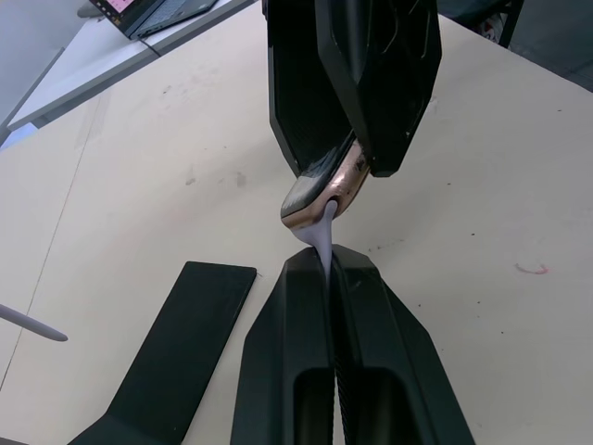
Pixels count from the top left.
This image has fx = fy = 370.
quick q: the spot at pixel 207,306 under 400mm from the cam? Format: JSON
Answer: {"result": true}
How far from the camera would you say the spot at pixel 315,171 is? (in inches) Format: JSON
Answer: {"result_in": 3.7}
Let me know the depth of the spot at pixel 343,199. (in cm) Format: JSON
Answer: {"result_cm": 8.4}
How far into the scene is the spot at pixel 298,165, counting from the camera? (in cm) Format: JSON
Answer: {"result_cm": 11.3}
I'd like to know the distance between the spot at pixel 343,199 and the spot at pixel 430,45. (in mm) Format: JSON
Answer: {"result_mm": 39}
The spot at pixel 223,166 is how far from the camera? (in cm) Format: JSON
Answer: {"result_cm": 30.6}
